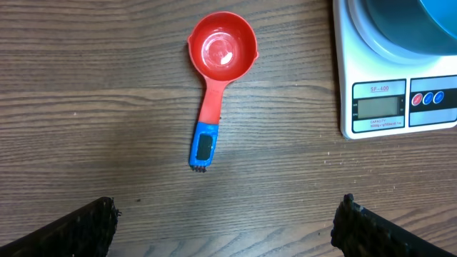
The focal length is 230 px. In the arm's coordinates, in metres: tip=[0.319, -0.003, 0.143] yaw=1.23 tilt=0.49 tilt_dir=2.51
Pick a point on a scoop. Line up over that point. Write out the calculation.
Scoop: pixel (221, 40)
Spot straight below the gripper: (206, 163)
Gap right in the image ≈ 0.014 m
Gap up in the image ≈ 0.128 m
Image right, in the arm's axes = (cos(yaw), sin(yaw)) = (cos(1.23), sin(1.23)) = (0.334, 0.942)
Image up, in the arm's axes = (-sin(yaw), cos(yaw)) = (-0.942, 0.334)
Move = gap right · image right + gap up · image up = 0.014 · (0.334, 0.942) + 0.128 · (-0.942, 0.334) = (-0.116, 0.056) m
Goal = tip + move = (0.319, -0.003) + (-0.116, 0.056) = (0.203, 0.053) m
Distance to move = √((-0.116)² + 0.056²) = 0.129 m
Lined up already (within 0.02 m)? 0.129 ≥ 0.02, so no
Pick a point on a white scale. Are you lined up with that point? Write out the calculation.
White scale: pixel (398, 82)
Spot straight below the gripper: (206, 163)
Gap right in the image ≈ 0.212 m
Gap up in the image ≈ 0.091 m
Image right, in the arm's axes = (cos(yaw), sin(yaw)) = (cos(1.23), sin(1.23)) = (0.334, 0.942)
Image up, in the arm's axes = (-sin(yaw), cos(yaw)) = (-0.942, 0.334)
Move = gap right · image right + gap up · image up = 0.212 · (0.334, 0.942) + 0.091 · (-0.942, 0.334) = (-0.015, 0.230) m
Goal = tip + move = (0.319, -0.003) + (-0.015, 0.230) = (0.304, 0.227) m
Distance to move = √((-0.015)² + 0.230²) = 0.230 m
Lined up (within 0.02 m)? 0.230 ≥ 0.02, so no
